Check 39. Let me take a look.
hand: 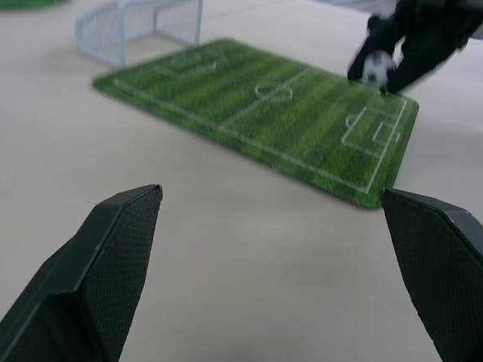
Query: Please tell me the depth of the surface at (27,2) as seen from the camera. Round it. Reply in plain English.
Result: I'd estimate 37 centimetres.
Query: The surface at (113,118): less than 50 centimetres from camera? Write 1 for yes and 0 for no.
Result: 1
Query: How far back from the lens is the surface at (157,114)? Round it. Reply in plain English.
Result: Depth: 23 centimetres.
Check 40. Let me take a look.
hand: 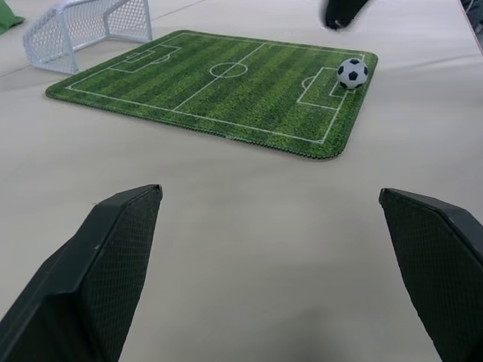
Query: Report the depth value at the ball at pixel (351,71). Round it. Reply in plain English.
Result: It's about 24 centimetres away.
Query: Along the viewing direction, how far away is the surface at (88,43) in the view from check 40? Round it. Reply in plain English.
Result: The camera is 35 centimetres from the surface at (88,43) in the view from check 40.
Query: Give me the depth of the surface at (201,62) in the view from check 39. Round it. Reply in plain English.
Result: Close to 32 centimetres.
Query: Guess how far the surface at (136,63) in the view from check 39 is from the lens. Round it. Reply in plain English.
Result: Its depth is about 29 centimetres.
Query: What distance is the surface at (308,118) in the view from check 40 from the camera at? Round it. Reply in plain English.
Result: It's 21 centimetres away.
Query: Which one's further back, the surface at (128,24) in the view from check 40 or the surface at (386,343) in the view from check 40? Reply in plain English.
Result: The surface at (128,24) in the view from check 40 lies farther out.
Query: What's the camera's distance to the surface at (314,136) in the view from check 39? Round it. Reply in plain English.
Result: Approximately 23 centimetres.
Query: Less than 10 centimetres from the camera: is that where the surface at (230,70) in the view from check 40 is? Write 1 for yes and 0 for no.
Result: 0
